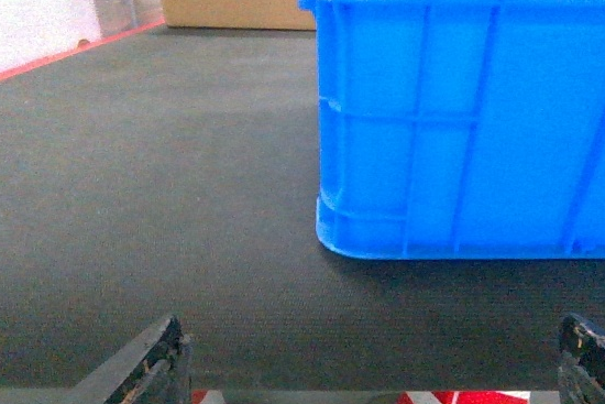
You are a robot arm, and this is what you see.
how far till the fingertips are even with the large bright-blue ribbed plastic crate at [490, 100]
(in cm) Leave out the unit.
12.7

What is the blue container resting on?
A dark grey surface

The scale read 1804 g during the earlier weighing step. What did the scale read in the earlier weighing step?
The scale read 1804 g.

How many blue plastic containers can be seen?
One

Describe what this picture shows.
A bright blue ribbed plastic bin sits on a dark grey surface, with a brown box-like object in the background and gripper fingers at the lower edges.

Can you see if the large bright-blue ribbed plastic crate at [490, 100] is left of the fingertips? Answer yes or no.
no

